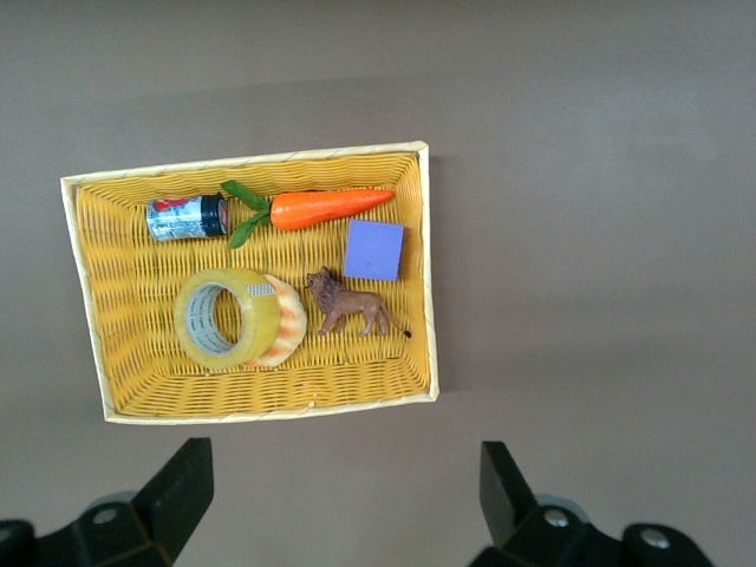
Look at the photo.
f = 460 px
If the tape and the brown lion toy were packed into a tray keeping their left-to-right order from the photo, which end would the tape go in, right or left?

Left.

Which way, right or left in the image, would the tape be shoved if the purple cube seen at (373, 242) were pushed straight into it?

Left.

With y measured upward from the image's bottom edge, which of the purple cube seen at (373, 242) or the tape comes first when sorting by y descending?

The purple cube.

